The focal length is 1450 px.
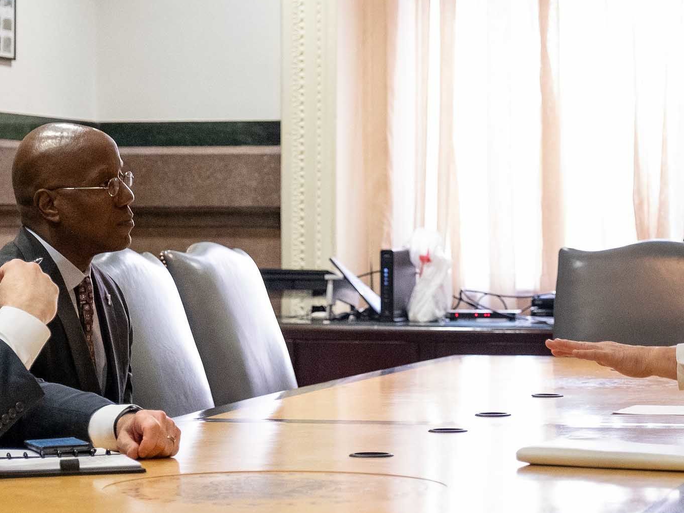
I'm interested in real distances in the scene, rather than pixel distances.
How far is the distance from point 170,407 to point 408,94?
281 cm

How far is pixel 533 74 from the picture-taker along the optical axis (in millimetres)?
5712

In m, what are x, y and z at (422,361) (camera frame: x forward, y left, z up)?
(4.92, -0.27, -0.35)

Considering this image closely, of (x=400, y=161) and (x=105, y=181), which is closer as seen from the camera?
(x=105, y=181)

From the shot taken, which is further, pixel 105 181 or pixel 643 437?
pixel 105 181

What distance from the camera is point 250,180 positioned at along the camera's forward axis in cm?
590

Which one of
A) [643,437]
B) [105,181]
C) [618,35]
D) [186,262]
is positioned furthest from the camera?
[618,35]

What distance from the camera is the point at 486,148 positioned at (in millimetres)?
5762

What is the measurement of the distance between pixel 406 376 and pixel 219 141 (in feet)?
8.14

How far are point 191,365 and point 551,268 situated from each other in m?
2.50

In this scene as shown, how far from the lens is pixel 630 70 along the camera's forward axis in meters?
5.56

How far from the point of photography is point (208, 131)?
5.98 meters

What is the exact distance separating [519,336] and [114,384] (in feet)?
7.28

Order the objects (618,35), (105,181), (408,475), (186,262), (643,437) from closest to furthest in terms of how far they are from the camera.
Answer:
(408,475), (643,437), (105,181), (186,262), (618,35)

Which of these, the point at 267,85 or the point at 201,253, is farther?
the point at 267,85

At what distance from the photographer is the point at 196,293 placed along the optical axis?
3752 mm

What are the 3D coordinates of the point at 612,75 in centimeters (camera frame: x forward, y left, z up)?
(560, -105, 70)

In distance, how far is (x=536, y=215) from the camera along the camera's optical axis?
5722 mm

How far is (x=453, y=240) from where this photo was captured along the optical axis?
579 cm

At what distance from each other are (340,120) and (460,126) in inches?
19.0

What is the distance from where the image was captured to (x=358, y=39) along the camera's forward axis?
5.93 meters

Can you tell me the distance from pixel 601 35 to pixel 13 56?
2240 millimetres

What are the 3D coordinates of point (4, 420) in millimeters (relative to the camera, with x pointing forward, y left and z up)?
(2085, 474, -230)
